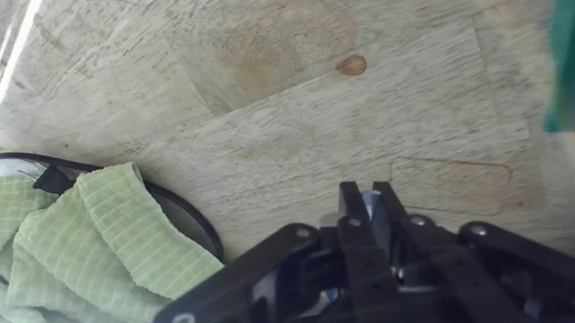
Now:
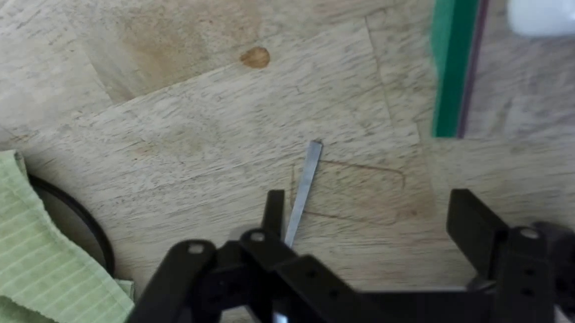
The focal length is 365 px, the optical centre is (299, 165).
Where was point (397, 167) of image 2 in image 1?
[503, 162]
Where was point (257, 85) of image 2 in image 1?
[354, 91]
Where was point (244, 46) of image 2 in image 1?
[340, 56]
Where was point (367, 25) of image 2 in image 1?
[474, 24]
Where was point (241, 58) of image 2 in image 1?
[337, 67]
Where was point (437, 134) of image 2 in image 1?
[551, 128]
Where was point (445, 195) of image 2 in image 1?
[557, 187]
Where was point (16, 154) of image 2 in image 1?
[133, 165]
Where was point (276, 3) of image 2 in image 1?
[373, 11]
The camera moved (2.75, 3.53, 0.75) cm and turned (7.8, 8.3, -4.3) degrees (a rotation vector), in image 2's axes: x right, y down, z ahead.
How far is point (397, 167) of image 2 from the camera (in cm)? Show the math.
In image 1: (503, 162)
Lens distortion: small
Without the rotation = (503, 162) rotated by (-7.8, -8.3, 4.3) degrees = (438, 223)
Parallax in y = 223 - 167 = 56 px
Pixels from centre = 223 - 165 = 58 px
Depth = (focal length · move down - pixels from centre · move ahead) / parallax = (365 · 3.53 - 58 · 0.75) / 56 = (1288.45 - 43.5) / 56 = 1244.95 / 56 = 22.2 cm
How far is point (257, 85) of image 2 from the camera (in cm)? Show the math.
In image 1: (354, 91)
Lens distortion: small
Without the rotation = (354, 91) rotated by (-7.8, -8.3, 4.3) degrees = (304, 144)
Parallax in y = 144 - 85 = 59 px
Pixels from centre = 144 - 165 = -21 px
Depth = (focal length · move down - pixels from centre · move ahead) / parallax = (365 · 3.53 - (-21) · 0.75) / 59 = (1288.45 - (-15.75)) / 59 = 1304.2 / 59 = 22.1 cm
